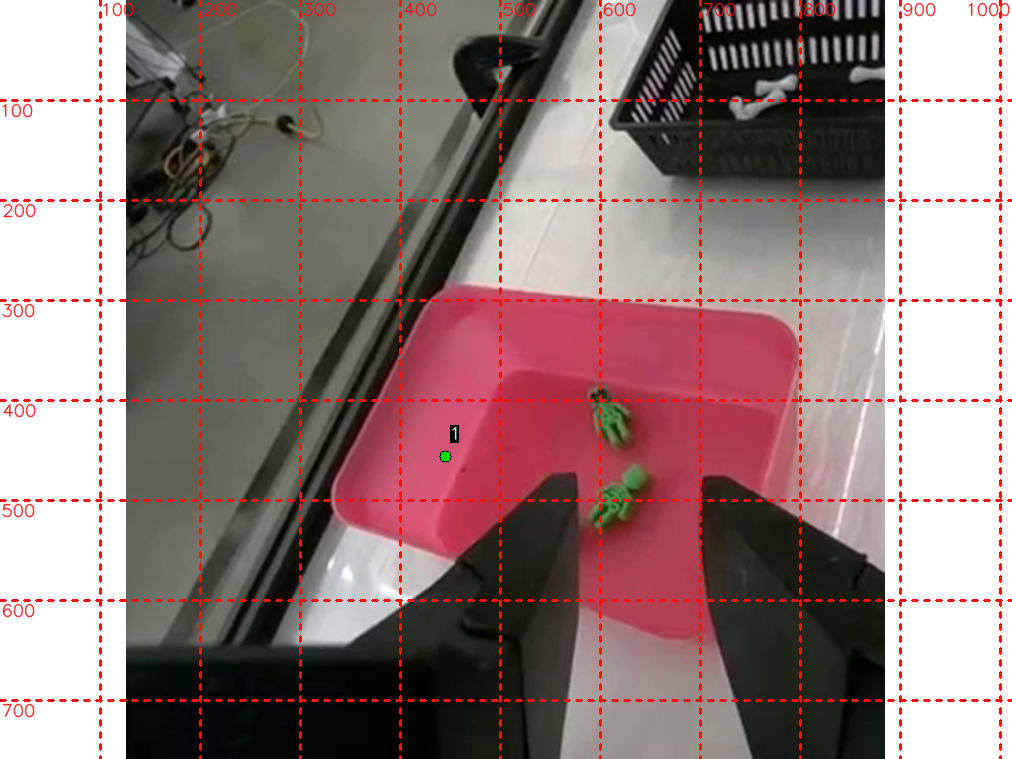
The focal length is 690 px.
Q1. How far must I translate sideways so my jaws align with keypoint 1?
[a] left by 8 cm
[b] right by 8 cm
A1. a

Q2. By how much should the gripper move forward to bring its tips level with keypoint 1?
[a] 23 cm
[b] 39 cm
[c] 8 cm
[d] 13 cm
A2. a

